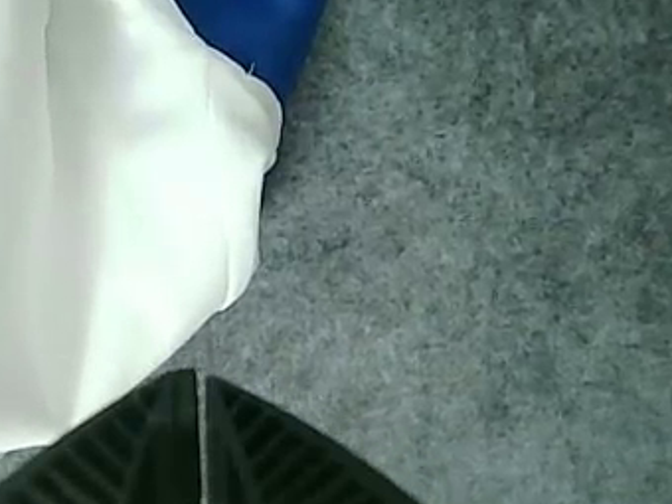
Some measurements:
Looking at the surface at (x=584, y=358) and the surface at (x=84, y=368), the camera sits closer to the surface at (x=84, y=368).
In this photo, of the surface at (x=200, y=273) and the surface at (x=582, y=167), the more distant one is the surface at (x=582, y=167).
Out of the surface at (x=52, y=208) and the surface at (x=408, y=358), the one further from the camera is the surface at (x=408, y=358).
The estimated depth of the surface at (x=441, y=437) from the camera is 25.4 centimetres.
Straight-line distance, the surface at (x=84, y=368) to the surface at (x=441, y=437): 11.7 centimetres.
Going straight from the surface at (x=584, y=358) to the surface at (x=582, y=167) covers 5.2 centimetres.
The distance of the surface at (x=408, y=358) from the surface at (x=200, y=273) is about 8.7 centimetres.
